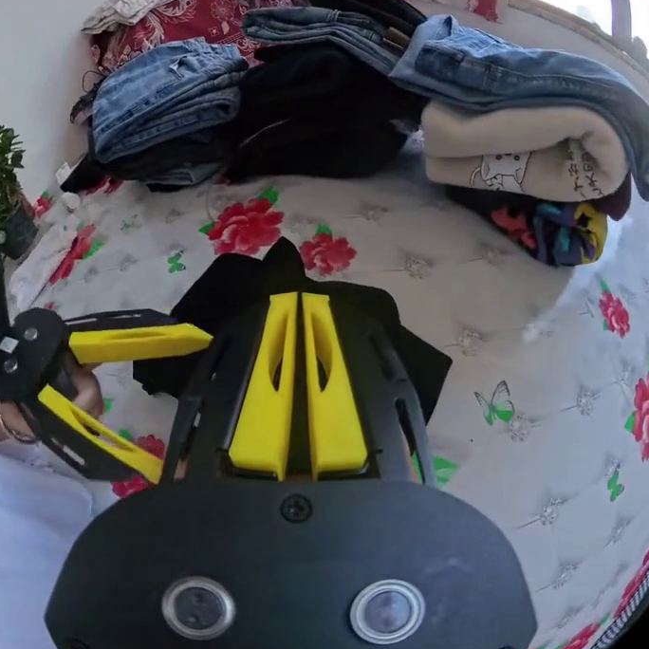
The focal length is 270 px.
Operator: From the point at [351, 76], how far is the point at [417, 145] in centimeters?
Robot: 28.5
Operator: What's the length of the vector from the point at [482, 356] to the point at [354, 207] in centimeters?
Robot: 32.5
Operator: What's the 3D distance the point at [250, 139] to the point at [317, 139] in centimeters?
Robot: 16.2
